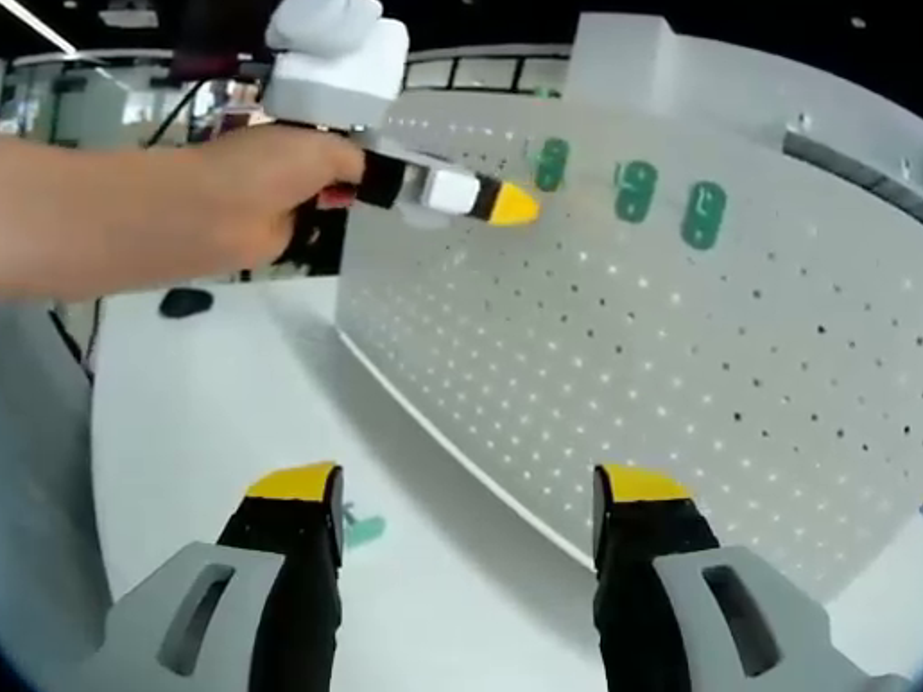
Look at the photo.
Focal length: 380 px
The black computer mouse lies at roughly 48.4 centimetres from the camera.
